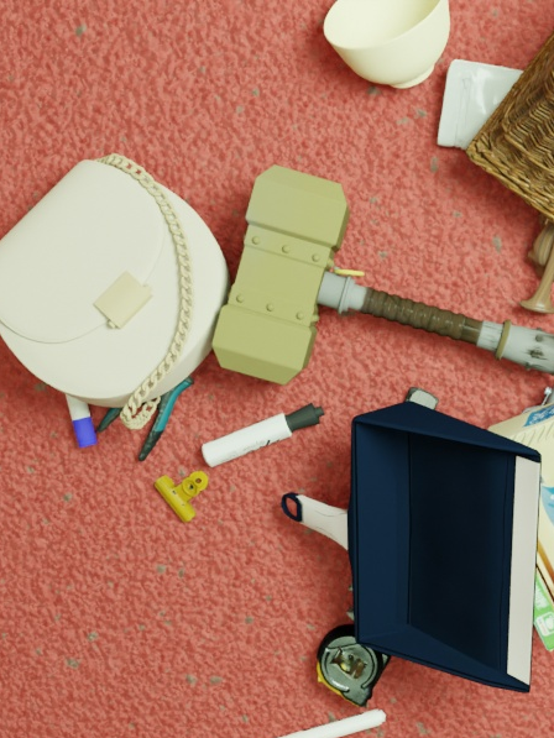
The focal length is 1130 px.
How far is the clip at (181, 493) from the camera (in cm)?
114.2
